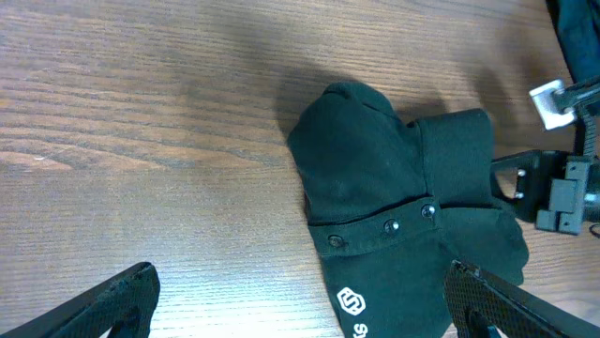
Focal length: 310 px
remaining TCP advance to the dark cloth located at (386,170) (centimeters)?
15.1 cm
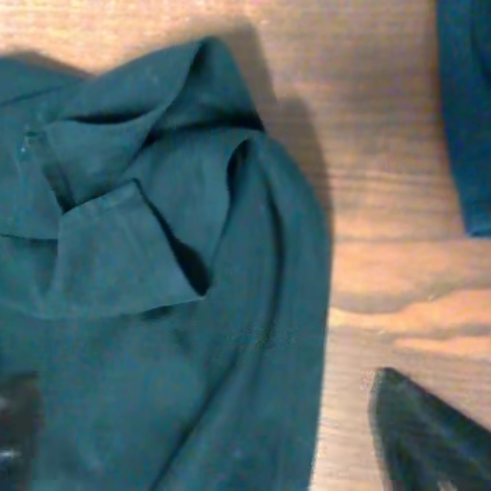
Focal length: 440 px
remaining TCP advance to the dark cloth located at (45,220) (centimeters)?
15.7 cm
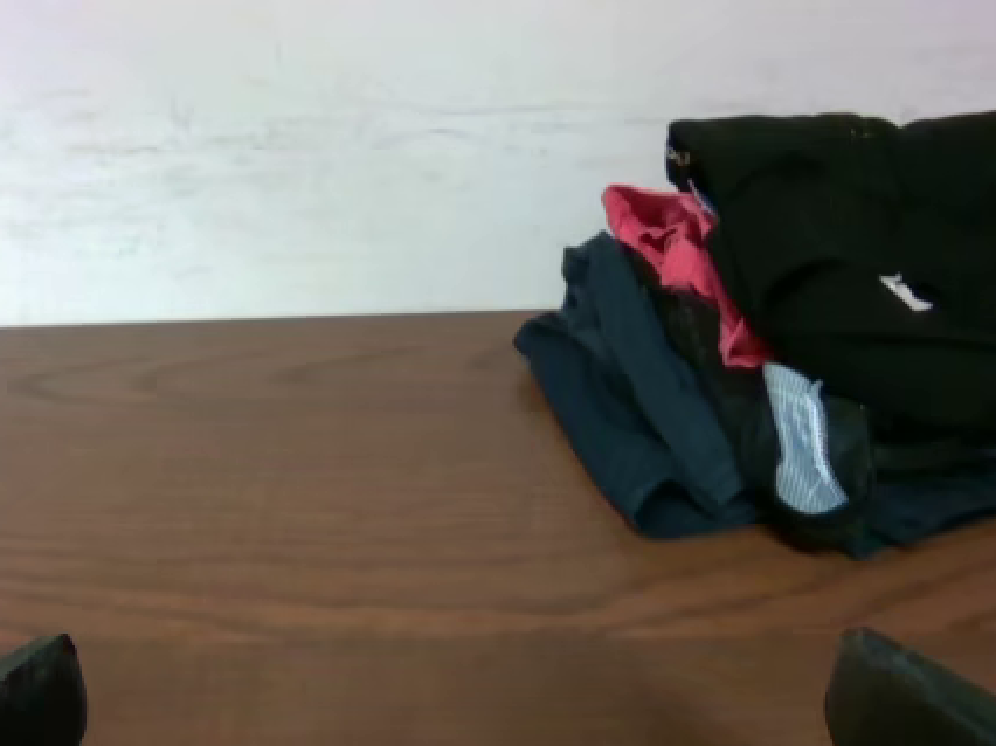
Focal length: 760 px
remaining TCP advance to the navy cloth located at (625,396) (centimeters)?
32.2 cm
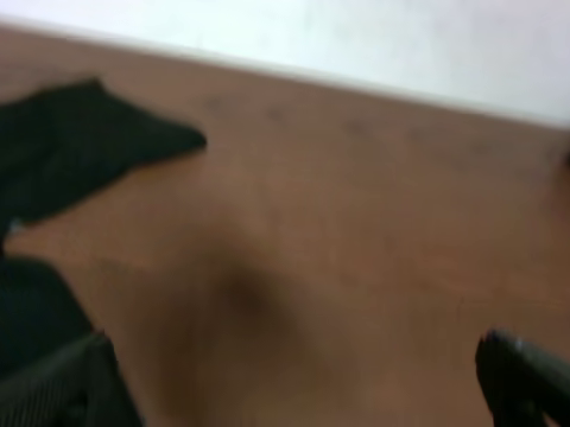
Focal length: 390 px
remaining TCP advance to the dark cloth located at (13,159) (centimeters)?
27.8 cm
